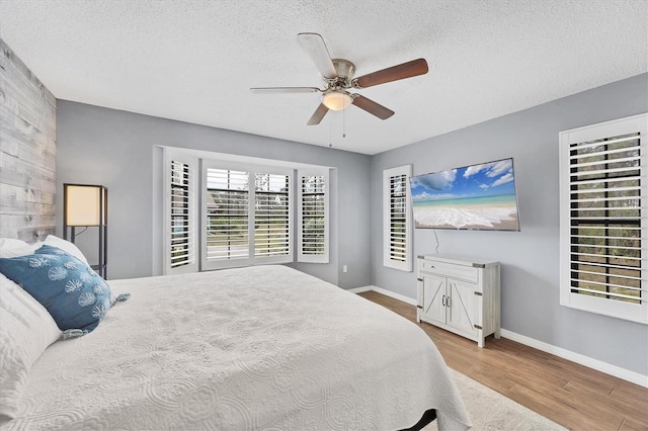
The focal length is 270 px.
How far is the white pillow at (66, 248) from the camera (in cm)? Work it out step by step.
Edges: (43, 243), (89, 265)
Actual size ≈ 35.0 cm
Size in pixels = sqrt((89 - 43)^2 + (265 - 243)^2) = 51 px
Distance = focal length * actual size / size in pixels = 270 * 35.0 / 51 = 185.3 cm
